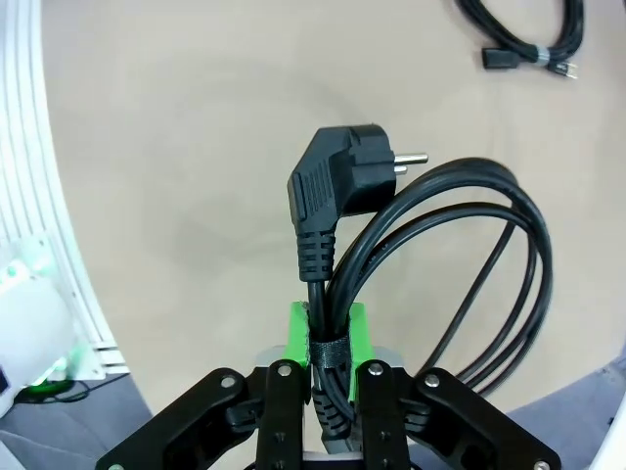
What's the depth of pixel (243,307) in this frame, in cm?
28.4

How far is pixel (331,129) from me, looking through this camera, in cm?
13.5

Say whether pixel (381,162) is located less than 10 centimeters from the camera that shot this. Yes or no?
No

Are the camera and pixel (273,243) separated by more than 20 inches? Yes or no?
No

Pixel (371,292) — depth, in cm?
28.5

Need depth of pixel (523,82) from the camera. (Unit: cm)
23.9

